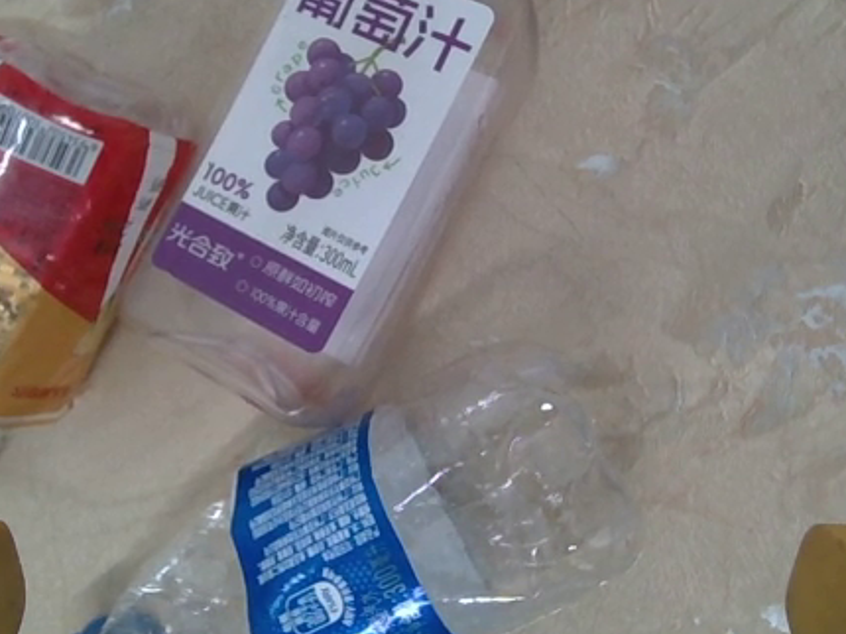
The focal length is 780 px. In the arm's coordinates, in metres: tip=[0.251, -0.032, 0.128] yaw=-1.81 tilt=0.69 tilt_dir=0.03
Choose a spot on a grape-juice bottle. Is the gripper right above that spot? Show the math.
Grape-juice bottle: pixel (364, 148)
Where the gripper would land: (480, 507)
Gap right in the picture ≈ -0.026 m
Gap up in the picture ≈ 0.083 m
Picture right, in the arm's axes = (cos(yaw), sin(yaw)) = (cos(-1.81), sin(-1.81)) = (-0.237, -0.972)
Picture up, in the arm's axes = (-sin(yaw), cos(yaw)) = (0.972, -0.237)
Move = gap right × picture right + gap up × picture up = -0.026 × (-0.237, -0.972) + 0.083 × (0.972, -0.237) = (0.087, 0.006) m
Goal = tip + move = (0.251, -0.032) + (0.087, 0.006) = (0.338, -0.026) m
Distance to move = √(0.087² + 0.006²) = 0.087 m
Lined up (within 0.02 m)? 0.087 ≥ 0.02, so no
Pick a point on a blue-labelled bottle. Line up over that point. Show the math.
Blue-labelled bottle: pixel (364, 571)
Where the gripper would land: (480, 507)
Gap right in the picture ≈ -0.025 m
Gap up in the picture ≈ -0.013 m
Picture right, in the arm's axes = (cos(yaw), sin(yaw)) = (cos(-1.81), sin(-1.81)) = (-0.237, -0.972)
Picture up, in the arm's axes = (-sin(yaw), cos(yaw)) = (0.972, -0.237)
Move = gap right × picture right + gap up × picture up = -0.025 × (-0.237, -0.972) + (-0.013) × (0.972, -0.237) = (-0.007, 0.027) m
Goal = tip + move = (0.251, -0.032) + (-0.007, 0.027) = (0.244, -0.005) m
Distance to move = √((-0.007)² + 0.027²) = 0.028 m
Lined up already (within 0.02 m)? 0.028 ≥ 0.02, so no
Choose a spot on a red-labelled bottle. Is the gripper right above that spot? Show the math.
Red-labelled bottle: pixel (30, 247)
Where the gripper would land: (480, 507)
Gap right in the picture ≈ -0.106 m
Gap up in the picture ≈ 0.060 m
Picture right, in the arm's axes = (cos(yaw), sin(yaw)) = (cos(-1.81), sin(-1.81)) = (-0.237, -0.972)
Picture up, in the arm's axes = (-sin(yaw), cos(yaw)) = (0.972, -0.237)
Move = gap right × picture right + gap up × picture up = -0.106 × (-0.237, -0.972) + 0.060 × (0.972, -0.237) = (0.083, 0.089) m
Goal = tip + move = (0.251, -0.032) + (0.083, 0.089) = (0.334, 0.057) m
Distance to move = √(0.083² + 0.089²) = 0.122 m
Lined up (within 0.02 m)? 0.122 ≥ 0.02, so no
